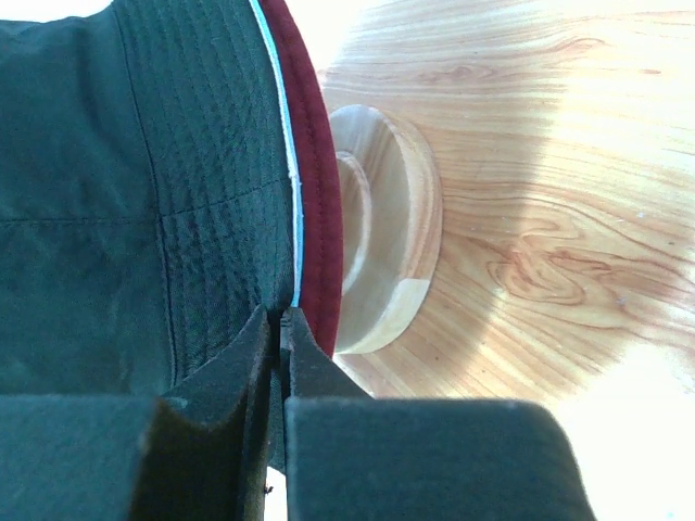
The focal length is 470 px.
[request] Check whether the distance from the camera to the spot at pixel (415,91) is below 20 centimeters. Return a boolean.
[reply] False
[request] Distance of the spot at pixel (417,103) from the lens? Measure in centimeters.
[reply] Measured from the camera, the spot at pixel (417,103) is 26.5 centimeters away.
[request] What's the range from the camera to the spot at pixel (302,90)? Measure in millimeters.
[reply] The spot at pixel (302,90) lies at roughly 150 millimeters from the camera.
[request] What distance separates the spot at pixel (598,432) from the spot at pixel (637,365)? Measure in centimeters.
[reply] The spot at pixel (637,365) lies at a distance from the spot at pixel (598,432) of about 2.8 centimeters.
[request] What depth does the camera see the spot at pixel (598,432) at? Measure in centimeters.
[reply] In this image, the depth of the spot at pixel (598,432) is roughly 17.2 centimeters.
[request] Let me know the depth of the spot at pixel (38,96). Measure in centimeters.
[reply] The z-distance from the camera to the spot at pixel (38,96) is 16.6 centimeters.
